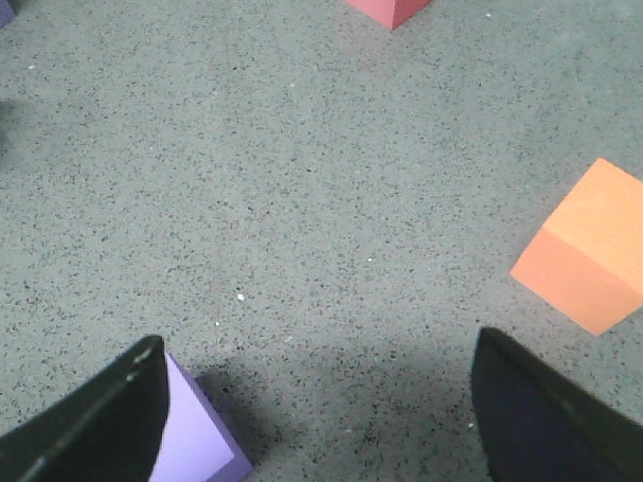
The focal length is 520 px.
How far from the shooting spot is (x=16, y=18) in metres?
0.437

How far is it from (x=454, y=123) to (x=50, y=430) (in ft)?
1.160

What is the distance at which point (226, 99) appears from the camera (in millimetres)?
395

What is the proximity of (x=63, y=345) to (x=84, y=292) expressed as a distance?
0.033 m

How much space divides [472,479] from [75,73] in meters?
0.393

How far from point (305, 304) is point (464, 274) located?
10.1 cm

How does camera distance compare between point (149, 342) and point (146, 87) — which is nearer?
point (149, 342)

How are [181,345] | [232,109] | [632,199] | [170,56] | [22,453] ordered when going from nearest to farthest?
[22,453], [632,199], [181,345], [232,109], [170,56]

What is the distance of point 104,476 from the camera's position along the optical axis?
0.085m

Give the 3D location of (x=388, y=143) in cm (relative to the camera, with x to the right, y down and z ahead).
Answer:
(4.8, -7.0, 37.4)

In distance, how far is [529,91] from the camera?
397mm

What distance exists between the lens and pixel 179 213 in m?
0.349

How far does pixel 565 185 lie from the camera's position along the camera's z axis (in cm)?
35.7

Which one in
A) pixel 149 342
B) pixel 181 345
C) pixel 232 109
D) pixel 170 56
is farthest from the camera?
pixel 170 56

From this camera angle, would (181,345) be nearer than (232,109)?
Yes

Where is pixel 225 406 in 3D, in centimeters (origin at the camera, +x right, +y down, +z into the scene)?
(-5.3, 9.1, 29.2)

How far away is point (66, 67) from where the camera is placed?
41.0 centimetres

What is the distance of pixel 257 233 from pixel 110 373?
24.8 centimetres

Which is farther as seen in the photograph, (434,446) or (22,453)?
(434,446)

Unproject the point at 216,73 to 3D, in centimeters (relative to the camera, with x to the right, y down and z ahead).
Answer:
(-8.2, -13.1, 40.7)

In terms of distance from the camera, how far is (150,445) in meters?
0.105

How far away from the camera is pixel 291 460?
27.9 cm

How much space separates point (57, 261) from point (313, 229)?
16.3 centimetres
